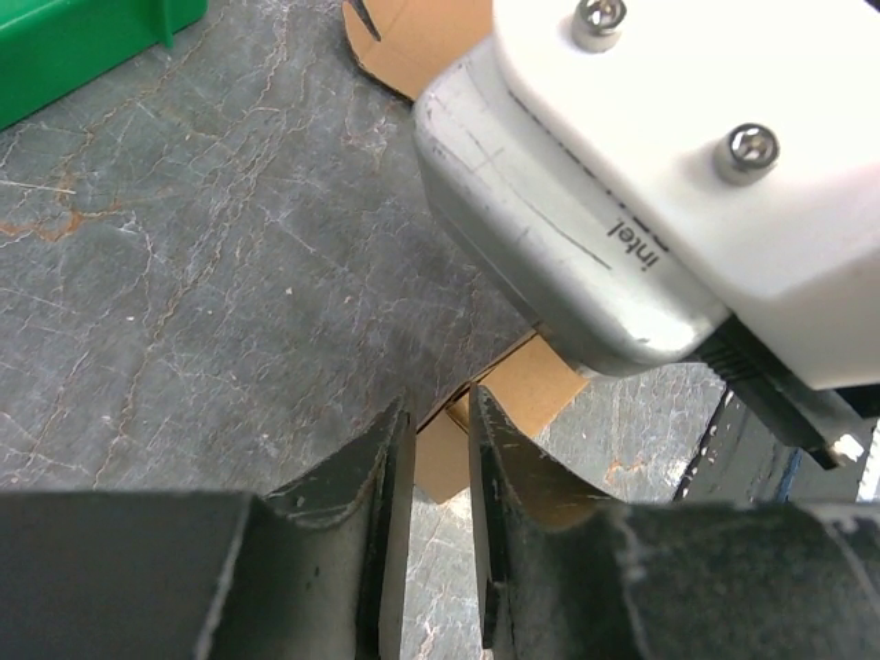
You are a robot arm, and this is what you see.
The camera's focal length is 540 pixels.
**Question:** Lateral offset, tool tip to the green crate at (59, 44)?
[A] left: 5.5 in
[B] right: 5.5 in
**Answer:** [A] left: 5.5 in

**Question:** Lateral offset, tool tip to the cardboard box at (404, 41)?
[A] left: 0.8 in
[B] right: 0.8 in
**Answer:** [A] left: 0.8 in

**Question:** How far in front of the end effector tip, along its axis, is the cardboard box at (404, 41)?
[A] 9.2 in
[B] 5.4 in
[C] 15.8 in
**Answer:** [A] 9.2 in

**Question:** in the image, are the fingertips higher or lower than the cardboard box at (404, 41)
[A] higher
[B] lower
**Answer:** [B] lower

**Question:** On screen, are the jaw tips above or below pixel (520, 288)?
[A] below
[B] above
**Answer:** [A] below

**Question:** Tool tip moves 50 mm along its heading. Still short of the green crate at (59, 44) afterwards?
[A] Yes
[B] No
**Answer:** [A] Yes

